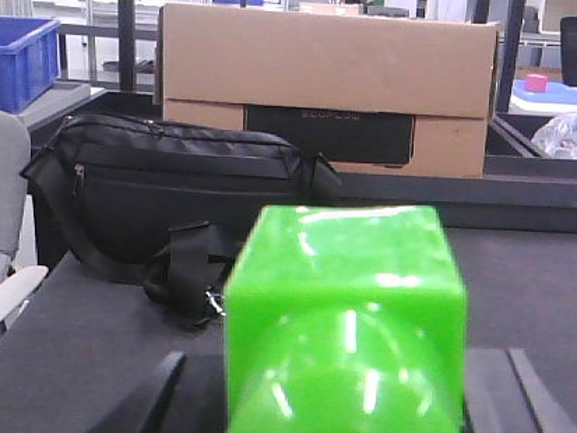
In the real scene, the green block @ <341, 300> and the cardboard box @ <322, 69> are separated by 86.6 centimeters, point to point.
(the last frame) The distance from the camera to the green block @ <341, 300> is 8.4 centimeters.
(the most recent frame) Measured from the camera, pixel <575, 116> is 175.4 centimeters away.
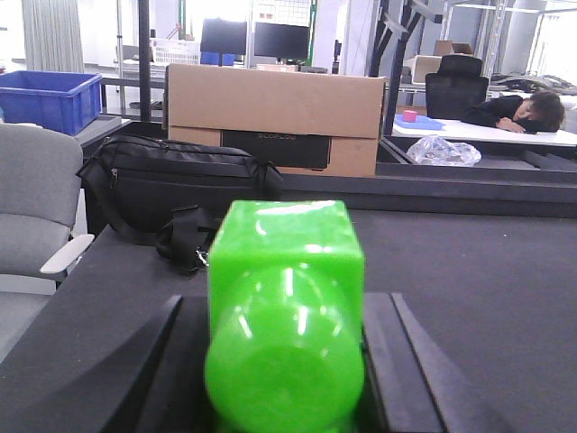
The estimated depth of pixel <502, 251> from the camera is 84.1 centimeters.
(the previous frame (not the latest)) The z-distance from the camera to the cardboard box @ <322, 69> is 92.4 centimeters.
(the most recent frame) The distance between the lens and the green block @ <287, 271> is 8.4 centimeters.
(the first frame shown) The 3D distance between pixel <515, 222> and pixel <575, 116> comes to 92.6 centimeters.
